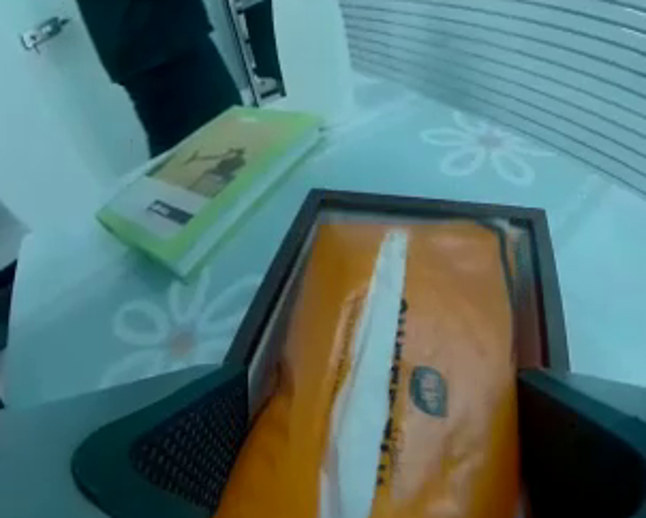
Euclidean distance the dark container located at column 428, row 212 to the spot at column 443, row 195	14.1 centimeters
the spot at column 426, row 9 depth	39.8 centimeters
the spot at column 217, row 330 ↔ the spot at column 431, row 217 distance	18.3 centimeters
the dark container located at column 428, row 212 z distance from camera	16.6 centimeters
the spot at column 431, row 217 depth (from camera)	16.7 centimeters
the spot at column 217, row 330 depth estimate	25.3 centimeters
